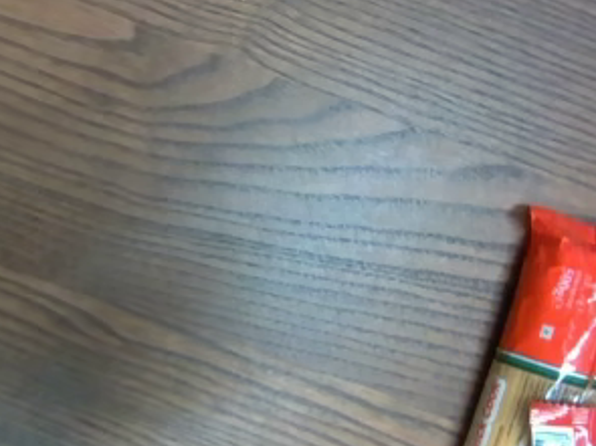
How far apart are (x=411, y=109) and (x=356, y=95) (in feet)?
0.084

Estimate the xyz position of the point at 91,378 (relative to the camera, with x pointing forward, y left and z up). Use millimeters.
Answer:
(287, 95, -72)

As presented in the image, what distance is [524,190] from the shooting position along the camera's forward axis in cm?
32.5

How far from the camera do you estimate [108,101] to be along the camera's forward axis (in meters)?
0.288

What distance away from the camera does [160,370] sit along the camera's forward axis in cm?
29.4

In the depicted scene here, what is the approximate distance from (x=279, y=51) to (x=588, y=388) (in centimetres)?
19.4

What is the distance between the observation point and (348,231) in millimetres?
310

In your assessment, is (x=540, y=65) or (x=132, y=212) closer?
(x=132, y=212)

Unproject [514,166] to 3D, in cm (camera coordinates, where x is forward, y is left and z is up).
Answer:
(32.4, -9.5, 2.5)

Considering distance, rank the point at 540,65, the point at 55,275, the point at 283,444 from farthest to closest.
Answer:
1. the point at 540,65
2. the point at 283,444
3. the point at 55,275

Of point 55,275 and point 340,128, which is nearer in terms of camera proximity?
point 55,275

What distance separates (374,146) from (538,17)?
0.304 ft

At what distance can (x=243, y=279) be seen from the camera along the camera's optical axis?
0.301 m

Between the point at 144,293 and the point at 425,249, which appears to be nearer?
the point at 144,293

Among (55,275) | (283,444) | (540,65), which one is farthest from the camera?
(540,65)

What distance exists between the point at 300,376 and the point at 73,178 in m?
0.138

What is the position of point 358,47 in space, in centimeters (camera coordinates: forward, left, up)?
(31.0, -2.5, 7.8)

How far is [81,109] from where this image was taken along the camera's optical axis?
286mm

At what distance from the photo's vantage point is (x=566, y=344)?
0.973 ft

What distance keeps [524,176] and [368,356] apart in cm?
10.8

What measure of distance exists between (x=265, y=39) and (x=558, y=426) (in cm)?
20.7

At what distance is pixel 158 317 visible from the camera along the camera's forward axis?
0.962 feet

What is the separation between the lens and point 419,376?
0.317 metres
